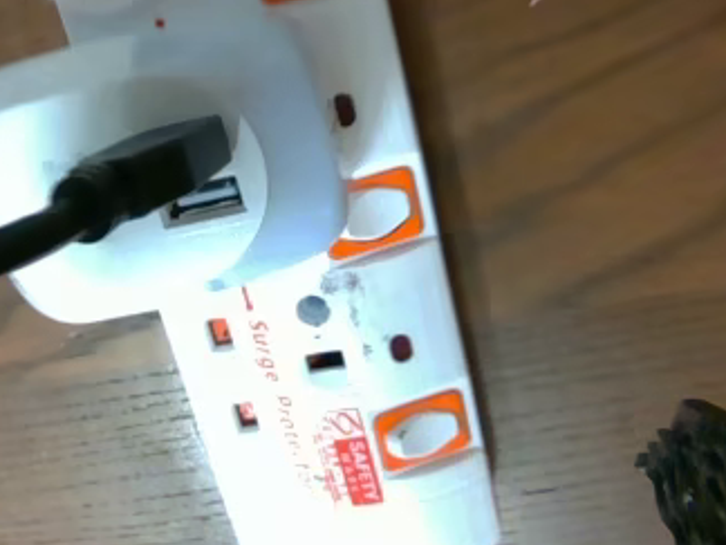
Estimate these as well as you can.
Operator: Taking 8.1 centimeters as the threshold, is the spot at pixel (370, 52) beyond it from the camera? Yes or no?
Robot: Yes
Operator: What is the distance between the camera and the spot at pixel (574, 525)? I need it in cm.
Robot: Depth: 20.9 centimeters.
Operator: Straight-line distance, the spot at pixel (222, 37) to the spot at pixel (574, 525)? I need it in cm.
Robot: Close to 16.3 centimeters.
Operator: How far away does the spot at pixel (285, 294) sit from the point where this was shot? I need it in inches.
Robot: It's about 6.3 inches away.
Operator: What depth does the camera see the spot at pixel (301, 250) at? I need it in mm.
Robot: 126 millimeters or so.
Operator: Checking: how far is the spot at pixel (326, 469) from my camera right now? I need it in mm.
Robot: Roughly 176 millimeters.
